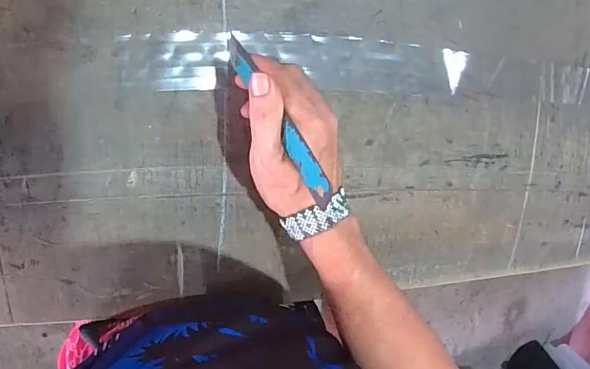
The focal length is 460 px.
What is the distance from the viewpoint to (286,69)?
347 millimetres

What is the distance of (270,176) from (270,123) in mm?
40

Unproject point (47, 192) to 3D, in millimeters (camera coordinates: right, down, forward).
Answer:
(-210, 2, 353)

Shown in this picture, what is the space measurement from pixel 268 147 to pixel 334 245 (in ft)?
0.30

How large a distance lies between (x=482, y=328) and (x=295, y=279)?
5.535 ft

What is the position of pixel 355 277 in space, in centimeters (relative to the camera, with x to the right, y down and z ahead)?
(4.8, 7.0, 34.7)

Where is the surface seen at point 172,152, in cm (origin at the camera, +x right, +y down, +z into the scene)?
(-10.4, -2.9, 38.5)

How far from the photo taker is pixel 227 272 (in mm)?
433

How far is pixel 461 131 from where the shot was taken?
48.5cm

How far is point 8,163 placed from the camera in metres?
0.33

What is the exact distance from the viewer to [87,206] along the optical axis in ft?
1.22

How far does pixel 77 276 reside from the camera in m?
0.38

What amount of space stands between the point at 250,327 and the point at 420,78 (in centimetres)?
30.0

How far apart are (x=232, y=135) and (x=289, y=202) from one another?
92 mm

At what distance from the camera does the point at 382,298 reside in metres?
0.34

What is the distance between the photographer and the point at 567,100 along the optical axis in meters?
0.54

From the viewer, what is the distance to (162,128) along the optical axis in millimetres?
377
